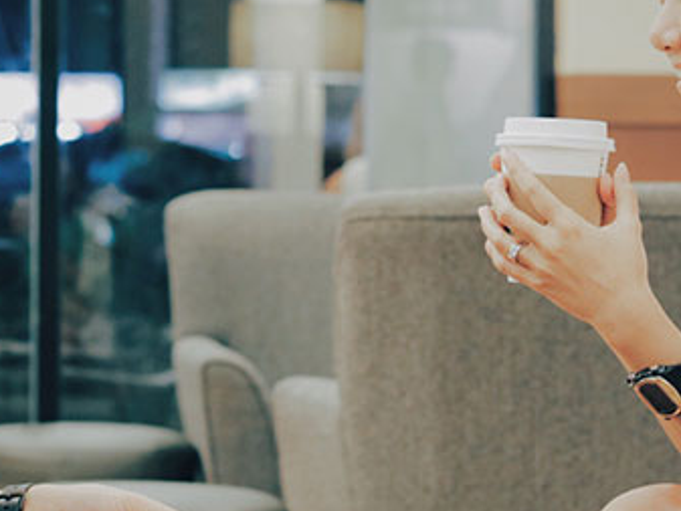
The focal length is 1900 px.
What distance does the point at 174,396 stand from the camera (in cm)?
583

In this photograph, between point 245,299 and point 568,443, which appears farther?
point 245,299

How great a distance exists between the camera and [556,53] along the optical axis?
5.59m

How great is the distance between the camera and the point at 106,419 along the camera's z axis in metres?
5.75

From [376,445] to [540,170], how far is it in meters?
1.11

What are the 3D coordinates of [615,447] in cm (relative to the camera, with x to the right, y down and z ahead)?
(39, 28, 273)

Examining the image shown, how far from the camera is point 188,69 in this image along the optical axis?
18.9ft

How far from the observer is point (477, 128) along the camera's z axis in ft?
18.6

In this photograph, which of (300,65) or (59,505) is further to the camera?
(300,65)

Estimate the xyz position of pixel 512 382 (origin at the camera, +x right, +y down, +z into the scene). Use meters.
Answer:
(0.24, 0.18, 2.71)

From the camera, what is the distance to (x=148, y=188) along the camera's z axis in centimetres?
576

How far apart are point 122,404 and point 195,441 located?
5.62ft

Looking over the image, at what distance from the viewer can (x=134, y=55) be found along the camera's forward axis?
5711 millimetres

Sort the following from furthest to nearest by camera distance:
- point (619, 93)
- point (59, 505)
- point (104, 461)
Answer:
point (619, 93), point (104, 461), point (59, 505)

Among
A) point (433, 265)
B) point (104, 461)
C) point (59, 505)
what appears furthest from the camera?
point (104, 461)

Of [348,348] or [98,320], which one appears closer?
[348,348]

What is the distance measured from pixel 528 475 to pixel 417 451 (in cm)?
16

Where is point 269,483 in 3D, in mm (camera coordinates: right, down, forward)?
(-143, 462, 3823)

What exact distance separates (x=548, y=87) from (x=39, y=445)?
240 cm

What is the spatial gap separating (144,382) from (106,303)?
279 mm

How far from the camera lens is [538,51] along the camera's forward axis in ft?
18.5

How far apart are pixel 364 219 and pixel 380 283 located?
10 centimetres

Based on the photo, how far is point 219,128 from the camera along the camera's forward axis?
578 cm
